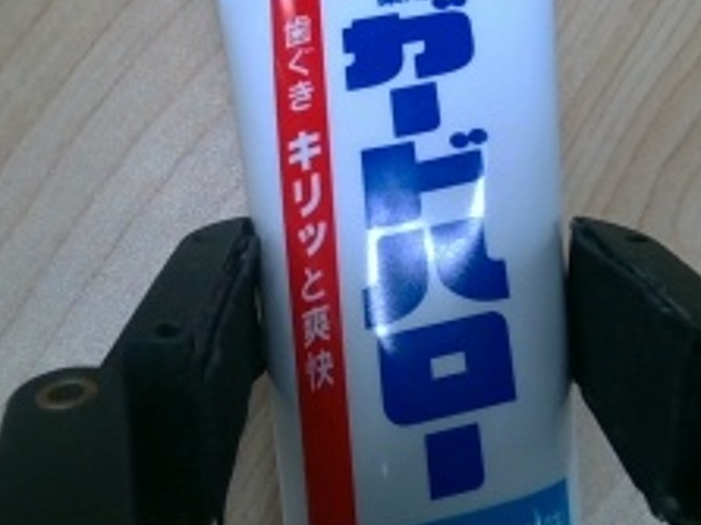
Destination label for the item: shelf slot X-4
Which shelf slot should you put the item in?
Slot X-4
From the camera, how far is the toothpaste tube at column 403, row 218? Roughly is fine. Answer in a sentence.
The depth is 94 millimetres.
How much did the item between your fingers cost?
I can't tell its price from the photo.
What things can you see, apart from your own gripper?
A white toothpaste tube and a wooden surface
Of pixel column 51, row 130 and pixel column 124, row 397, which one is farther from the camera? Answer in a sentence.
Pixel column 51, row 130 is further.
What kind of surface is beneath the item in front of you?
It is a light-colored surface with a wood grain.
